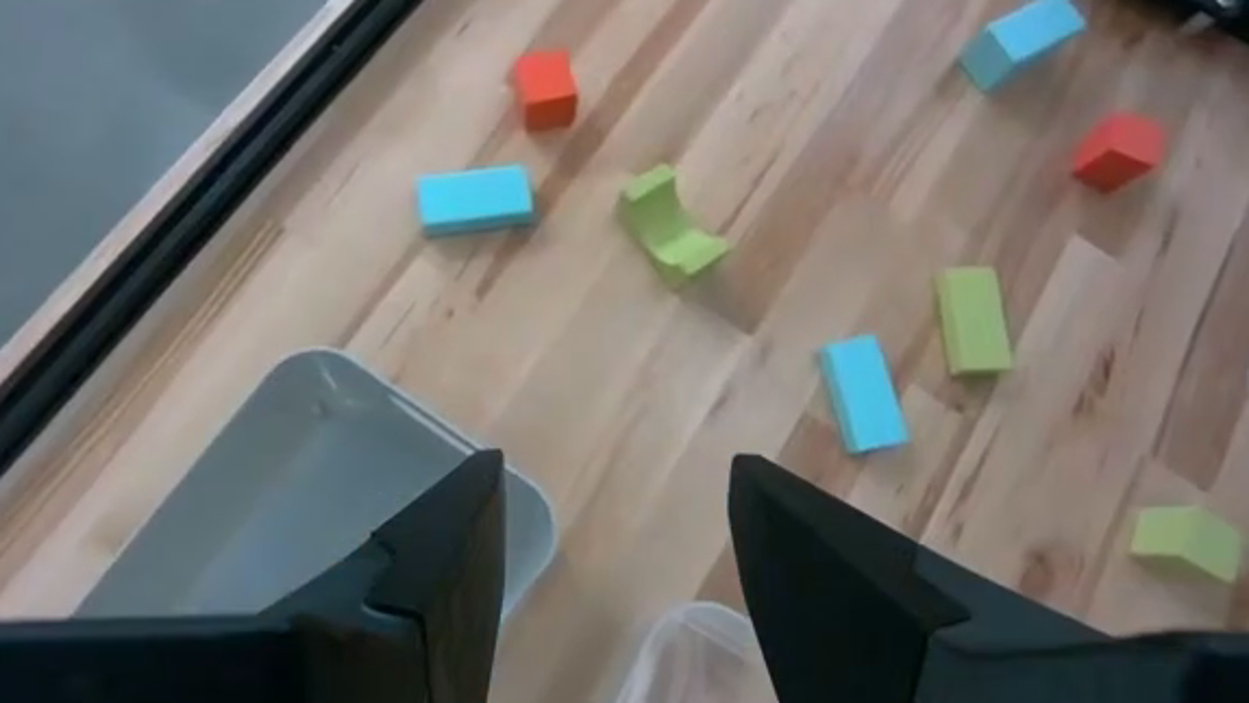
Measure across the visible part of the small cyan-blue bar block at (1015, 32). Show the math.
Actual size ≈ 3.4 cm
Edge pixels: (1005, 16), (1035, 61)
Size in pixels = sqrt((1035 - 1005)^2 + (61 - 16)^2) = 54 px
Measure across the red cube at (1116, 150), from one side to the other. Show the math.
Actual size ≈ 3.8 cm
Edge pixels: (1100, 125), (1135, 178)
Size in pixels = sqrt((1135 - 1100)^2 + (178 - 125)^2) = 64 px
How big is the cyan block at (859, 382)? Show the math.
Actual size ≈ 5.9 cm
Edge pixels: (847, 341), (879, 447)
Size in pixels = sqrt((879 - 847)^2 + (447 - 341)^2) = 111 px
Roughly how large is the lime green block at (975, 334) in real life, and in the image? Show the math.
Actual size ≈ 6.1 cm
Edge pixels: (966, 268), (981, 371)
Size in pixels = sqrt((981 - 966)^2 + (371 - 268)^2) = 104 px
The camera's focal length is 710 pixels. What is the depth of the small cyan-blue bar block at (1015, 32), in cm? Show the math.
Distance = focal length * actual size / size in pixels = 710 * 3.4 / 54 = 44.7 cm
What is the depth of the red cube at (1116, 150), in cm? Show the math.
Distance = focal length * actual size / size in pixels = 710 * 3.8 / 64 = 42.2 cm
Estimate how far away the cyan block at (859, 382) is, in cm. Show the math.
Distance = focal length * actual size / size in pixels = 710 * 5.9 / 111 = 37.7 cm
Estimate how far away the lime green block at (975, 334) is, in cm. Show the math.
Distance = focal length * actual size / size in pixels = 710 * 6.1 / 104 = 41.6 cm
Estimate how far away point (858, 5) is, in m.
0.46
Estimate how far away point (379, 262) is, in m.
0.39
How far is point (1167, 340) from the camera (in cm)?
41.8
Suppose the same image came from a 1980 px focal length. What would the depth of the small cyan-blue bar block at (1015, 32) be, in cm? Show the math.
Distance = focal length * actual size / size in pixels = 1980 * 3.4 / 54 = 124.7 cm
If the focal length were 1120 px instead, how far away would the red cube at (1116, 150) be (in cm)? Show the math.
Distance = focal length * actual size / size in pixels = 1120 * 3.8 / 64 = 66.5 cm
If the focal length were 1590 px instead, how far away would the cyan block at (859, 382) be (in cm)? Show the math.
Distance = focal length * actual size / size in pixels = 1590 * 5.9 / 111 = 84.5 cm
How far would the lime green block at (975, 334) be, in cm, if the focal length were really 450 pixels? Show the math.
Distance = focal length * actual size / size in pixels = 450 * 6.1 / 104 = 26.4 cm
